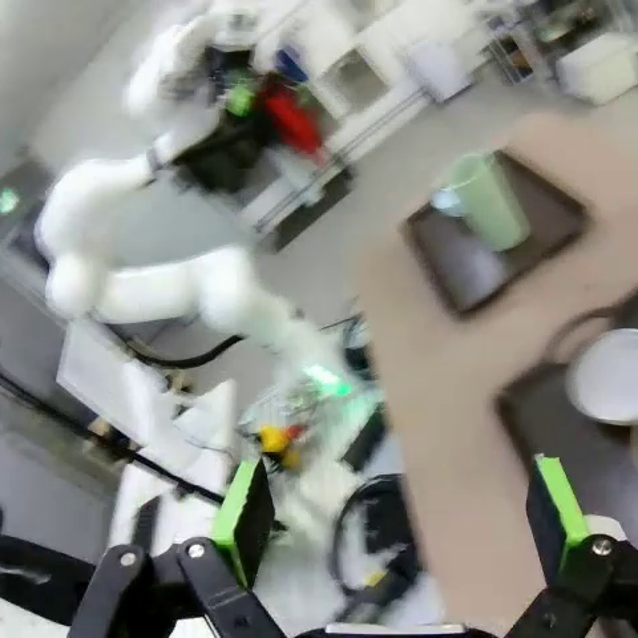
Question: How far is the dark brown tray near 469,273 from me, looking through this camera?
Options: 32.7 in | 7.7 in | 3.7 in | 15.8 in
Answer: 32.7 in

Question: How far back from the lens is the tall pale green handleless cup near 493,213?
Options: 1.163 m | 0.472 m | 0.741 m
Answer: 0.741 m

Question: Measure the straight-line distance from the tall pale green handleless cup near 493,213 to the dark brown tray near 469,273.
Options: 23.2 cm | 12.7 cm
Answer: 12.7 cm

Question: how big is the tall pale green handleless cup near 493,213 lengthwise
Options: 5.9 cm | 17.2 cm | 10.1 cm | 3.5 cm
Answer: 17.2 cm

